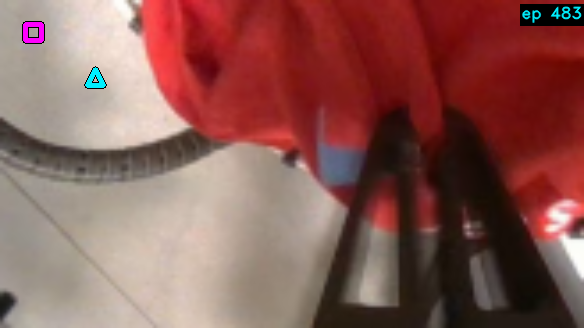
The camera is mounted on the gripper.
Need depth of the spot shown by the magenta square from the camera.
71.2 centimetres
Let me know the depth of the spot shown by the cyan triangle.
72.0 centimetres
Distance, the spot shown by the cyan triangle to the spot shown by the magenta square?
8.0 centimetres
